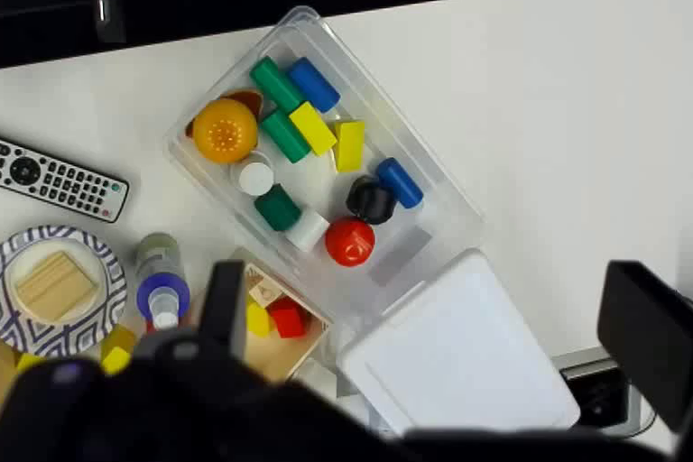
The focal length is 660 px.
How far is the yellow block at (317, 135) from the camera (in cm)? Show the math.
True size ≈ 5.8 cm
Opposite edges: (298, 108), (329, 150)
Apparent size = √((329 - 298)² + (150 - 108)²) = 52 px
Depth = focal length × true size / apparent size = 660 × 5.8 / 52 = 73.6 cm
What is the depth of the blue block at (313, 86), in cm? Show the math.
True size ≈ 6.4 cm
Opposite edges: (293, 64), (333, 107)
Apparent size = √((333 - 293)² + (107 - 64)²) = 59 px
Depth = focal length × true size / apparent size = 660 × 6.4 / 59 = 71.6 cm
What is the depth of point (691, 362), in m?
0.12
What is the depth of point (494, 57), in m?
0.79
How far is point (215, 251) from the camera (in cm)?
78.3
